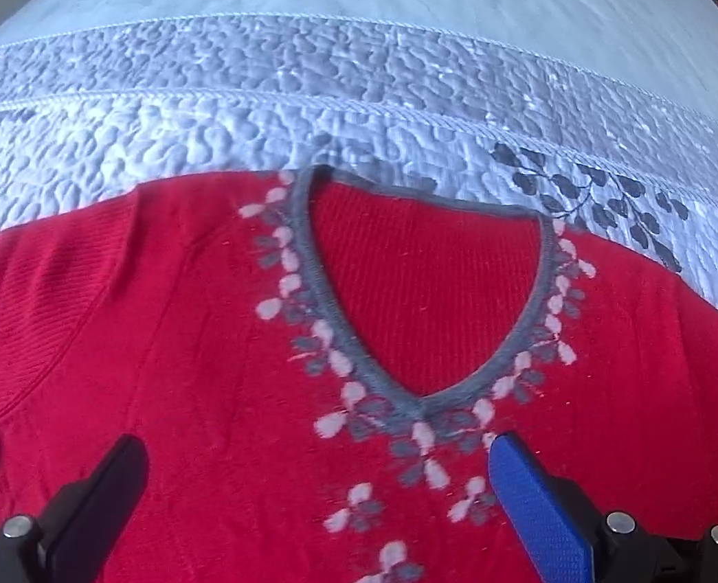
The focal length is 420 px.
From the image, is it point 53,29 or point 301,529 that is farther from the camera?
point 53,29

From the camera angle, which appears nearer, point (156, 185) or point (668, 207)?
point (156, 185)

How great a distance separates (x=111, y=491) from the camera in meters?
0.082

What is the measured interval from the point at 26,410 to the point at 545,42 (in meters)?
0.578

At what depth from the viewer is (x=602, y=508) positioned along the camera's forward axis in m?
0.170

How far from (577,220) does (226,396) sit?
0.260m

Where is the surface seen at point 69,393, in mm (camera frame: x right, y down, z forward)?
(-151, 52, 178)

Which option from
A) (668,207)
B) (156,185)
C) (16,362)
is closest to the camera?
(16,362)

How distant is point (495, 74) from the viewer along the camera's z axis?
34.8 cm

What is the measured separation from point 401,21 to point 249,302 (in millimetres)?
362

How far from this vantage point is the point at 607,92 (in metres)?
0.354

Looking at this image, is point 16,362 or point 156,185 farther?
point 156,185

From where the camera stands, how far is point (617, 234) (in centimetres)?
26.8

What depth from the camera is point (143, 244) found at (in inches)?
8.87

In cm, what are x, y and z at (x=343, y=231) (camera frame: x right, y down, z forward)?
(-0.9, -3.6, 24.8)

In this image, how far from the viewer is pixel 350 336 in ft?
0.701

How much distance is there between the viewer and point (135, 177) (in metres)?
0.256

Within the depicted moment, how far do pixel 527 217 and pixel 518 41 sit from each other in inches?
10.54

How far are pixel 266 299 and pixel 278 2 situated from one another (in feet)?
1.272

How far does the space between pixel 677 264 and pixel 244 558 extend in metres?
0.349

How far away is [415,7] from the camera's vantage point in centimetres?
40.8

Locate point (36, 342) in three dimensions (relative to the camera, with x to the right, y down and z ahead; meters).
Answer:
(-0.184, 0.027, 0.189)

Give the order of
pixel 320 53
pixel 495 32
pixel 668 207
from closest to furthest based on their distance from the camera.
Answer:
pixel 668 207
pixel 320 53
pixel 495 32
